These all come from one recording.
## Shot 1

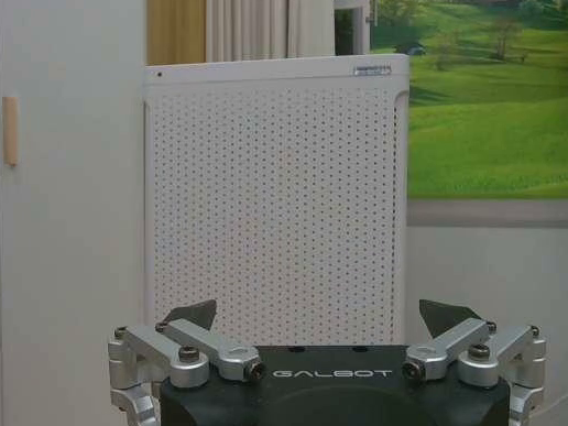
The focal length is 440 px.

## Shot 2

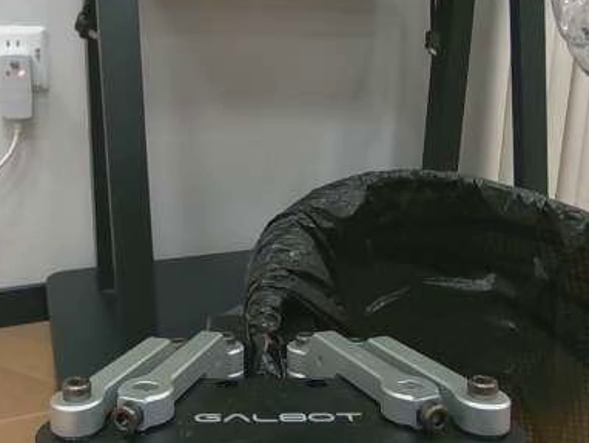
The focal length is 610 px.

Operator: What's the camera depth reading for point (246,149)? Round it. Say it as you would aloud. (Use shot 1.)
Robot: Eighty-eight centimetres.
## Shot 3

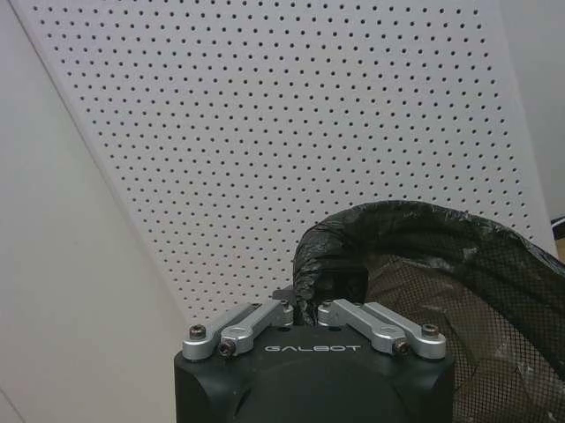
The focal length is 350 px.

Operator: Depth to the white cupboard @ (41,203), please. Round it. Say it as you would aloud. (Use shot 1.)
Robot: One hundred four centimetres.
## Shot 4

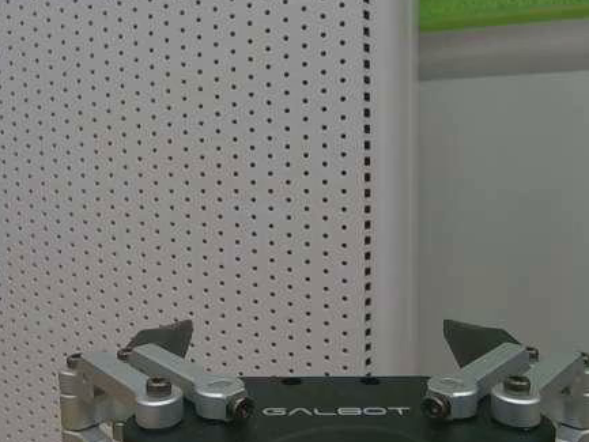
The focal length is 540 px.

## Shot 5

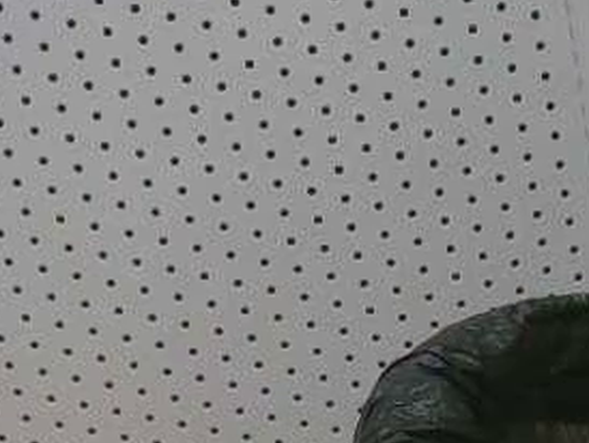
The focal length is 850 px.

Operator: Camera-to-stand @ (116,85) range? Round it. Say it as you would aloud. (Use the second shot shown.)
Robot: Fifty-nine centimetres.
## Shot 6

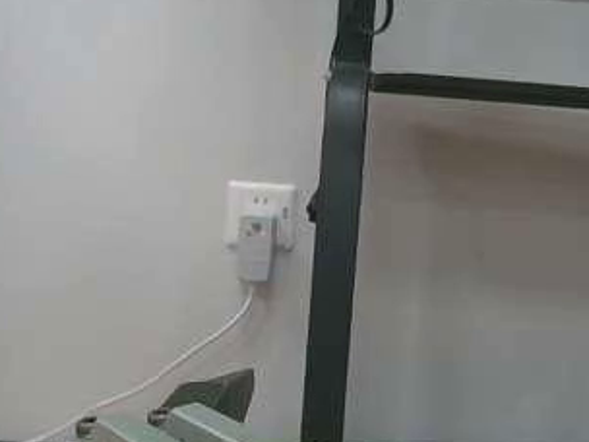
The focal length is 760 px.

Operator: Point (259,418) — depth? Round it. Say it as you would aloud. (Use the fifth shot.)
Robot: Forty-eight centimetres.
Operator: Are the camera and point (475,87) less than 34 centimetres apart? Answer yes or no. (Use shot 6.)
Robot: No.
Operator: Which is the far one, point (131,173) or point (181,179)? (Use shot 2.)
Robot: Point (181,179).
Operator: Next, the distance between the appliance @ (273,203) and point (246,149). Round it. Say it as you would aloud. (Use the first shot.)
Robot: Twelve centimetres.
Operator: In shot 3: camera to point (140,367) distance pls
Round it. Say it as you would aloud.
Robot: Sixty-one centimetres.
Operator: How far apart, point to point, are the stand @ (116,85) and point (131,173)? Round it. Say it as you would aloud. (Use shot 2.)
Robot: Nine centimetres.
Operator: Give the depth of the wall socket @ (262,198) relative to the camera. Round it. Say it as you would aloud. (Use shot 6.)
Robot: Ninety-eight centimetres.
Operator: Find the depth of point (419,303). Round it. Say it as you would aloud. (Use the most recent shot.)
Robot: One hundred one centimetres.
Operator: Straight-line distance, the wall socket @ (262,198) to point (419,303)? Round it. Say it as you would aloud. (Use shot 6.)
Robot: Twenty-five centimetres.
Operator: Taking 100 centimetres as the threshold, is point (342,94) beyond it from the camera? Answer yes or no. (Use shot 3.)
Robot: No.
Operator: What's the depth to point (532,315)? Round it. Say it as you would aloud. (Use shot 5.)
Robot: Twenty-six centimetres.
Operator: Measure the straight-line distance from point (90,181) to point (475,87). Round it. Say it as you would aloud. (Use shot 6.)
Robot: Fifty-five centimetres.
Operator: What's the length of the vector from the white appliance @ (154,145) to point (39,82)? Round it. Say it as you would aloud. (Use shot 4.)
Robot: Fifteen centimetres.
